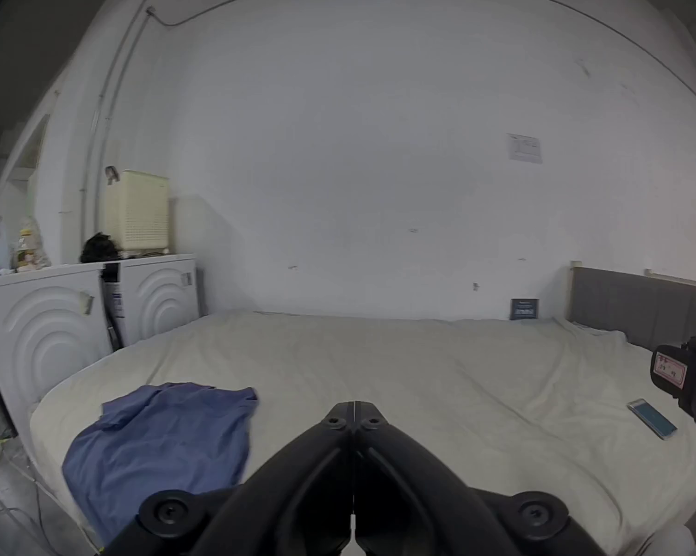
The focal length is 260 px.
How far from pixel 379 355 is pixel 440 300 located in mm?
634

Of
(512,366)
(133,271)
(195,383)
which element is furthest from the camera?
(133,271)

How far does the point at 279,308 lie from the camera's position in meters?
1.465

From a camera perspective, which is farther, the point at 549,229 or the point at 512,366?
the point at 549,229

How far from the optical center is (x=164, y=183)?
4.366 ft

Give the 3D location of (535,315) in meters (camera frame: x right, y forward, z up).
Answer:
(1.057, 1.233, -0.202)

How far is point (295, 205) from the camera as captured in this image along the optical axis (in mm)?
1401

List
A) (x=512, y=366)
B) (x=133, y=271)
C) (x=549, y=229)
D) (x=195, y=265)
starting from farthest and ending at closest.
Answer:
(x=195, y=265) → (x=549, y=229) → (x=133, y=271) → (x=512, y=366)

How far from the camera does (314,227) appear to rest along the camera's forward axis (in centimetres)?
139.5

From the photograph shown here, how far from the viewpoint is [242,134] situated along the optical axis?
1403 millimetres

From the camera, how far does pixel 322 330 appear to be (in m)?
1.097

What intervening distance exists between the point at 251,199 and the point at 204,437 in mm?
1329

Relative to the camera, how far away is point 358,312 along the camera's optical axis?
139.1 cm

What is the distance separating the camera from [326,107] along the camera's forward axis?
4.309 ft

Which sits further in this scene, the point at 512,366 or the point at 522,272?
the point at 522,272

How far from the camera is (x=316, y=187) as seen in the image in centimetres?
137.3

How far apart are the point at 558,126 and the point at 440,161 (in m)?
0.864

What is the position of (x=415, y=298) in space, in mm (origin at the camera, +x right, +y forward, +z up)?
(350, 1339, -107)

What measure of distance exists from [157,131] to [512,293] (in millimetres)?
2692

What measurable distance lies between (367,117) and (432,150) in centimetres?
40.2

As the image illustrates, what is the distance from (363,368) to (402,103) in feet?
4.481

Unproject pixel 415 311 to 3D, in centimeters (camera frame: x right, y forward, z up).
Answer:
(35.2, 134.3, -17.3)

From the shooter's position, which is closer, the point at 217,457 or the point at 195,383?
the point at 217,457
